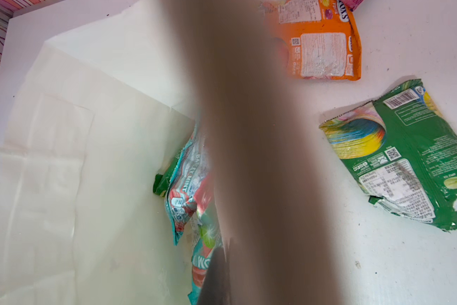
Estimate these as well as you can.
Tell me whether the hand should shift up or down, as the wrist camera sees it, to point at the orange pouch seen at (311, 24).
up
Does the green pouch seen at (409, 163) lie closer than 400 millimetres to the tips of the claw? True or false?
true
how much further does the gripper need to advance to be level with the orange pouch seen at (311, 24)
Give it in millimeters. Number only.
298
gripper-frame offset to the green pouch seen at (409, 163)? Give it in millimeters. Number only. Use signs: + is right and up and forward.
+211, -69, +154
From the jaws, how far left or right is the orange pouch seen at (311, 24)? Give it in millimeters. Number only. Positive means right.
+129
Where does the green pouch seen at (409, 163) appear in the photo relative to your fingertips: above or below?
above
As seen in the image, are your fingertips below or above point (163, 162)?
below
